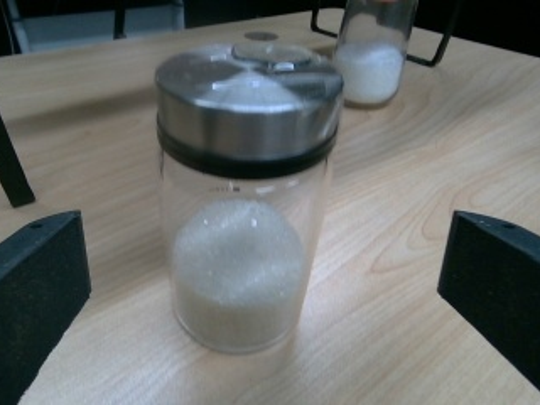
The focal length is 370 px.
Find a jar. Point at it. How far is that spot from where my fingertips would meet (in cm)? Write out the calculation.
Where the fingertips would meet: at (257, 227), depth ≈ 11.4 cm
Jar: at (377, 27), depth ≈ 22.1 cm
Forward = object depth - fingertip depth = 22.1 - 11.4 = 10.7 cm
Right of the fingertips ≈ 8.2 cm
Down from the fingertips ≈ -11.4 cm
Total distance = √(forward² + right² + down²) = √(10.7² + 8.2² + (-11.4)²) = 17.7 cm
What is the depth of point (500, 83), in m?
0.304
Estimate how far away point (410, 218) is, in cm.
15.9
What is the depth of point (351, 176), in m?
0.184
